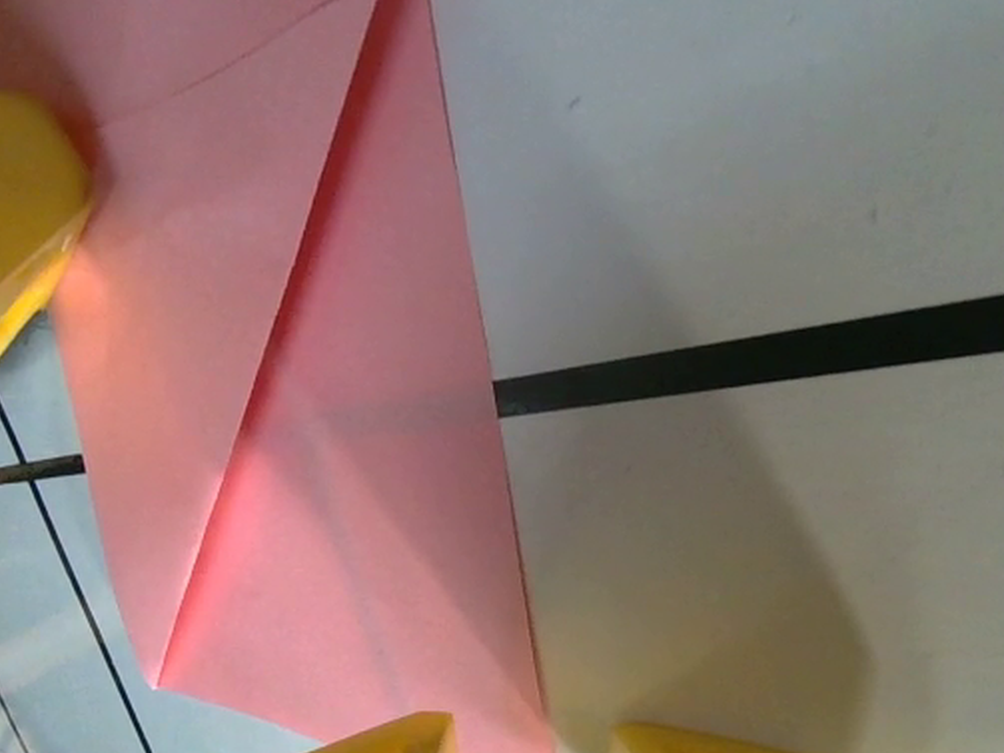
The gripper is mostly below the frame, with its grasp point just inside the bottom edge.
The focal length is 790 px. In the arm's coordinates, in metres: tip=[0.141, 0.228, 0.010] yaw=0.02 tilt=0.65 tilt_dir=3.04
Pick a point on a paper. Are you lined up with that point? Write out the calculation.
Paper: at (300, 480)
Going straight down, the gripper lands at: (557, 729)
Gap right in the picture ≈ -0.042 m
Gap up in the picture ≈ 0.024 m
Picture right, in the arm's axes = (cos(yaw), sin(yaw)) = (cos(0.02), sin(0.02)) = (1.000, 0.020)
Picture up, in the arm's axes = (-sin(yaw), cos(yaw)) = (-0.020, 1.000)
Move = gap right × picture right + gap up × picture up = -0.042 × (1.000, 0.020) + 0.024 × (-0.020, 1.000) = (-0.042, 0.023) m
Target = tip + move = (0.141, 0.228) + (-0.042, 0.023) = (0.099, 0.251) m
Distance to move = √((-0.042)² + 0.023²) = 0.048 m
Lined up (within 0.02 m)? 0.048 ≥ 0.02, so no
